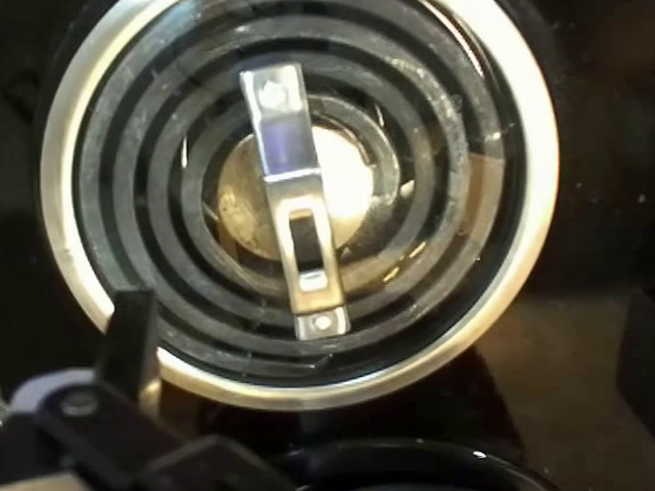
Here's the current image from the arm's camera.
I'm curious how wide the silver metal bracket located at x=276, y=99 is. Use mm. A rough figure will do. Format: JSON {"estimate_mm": 17}
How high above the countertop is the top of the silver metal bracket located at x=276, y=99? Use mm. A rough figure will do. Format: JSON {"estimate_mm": 110}
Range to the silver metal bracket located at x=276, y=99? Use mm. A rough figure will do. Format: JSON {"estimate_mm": 270}
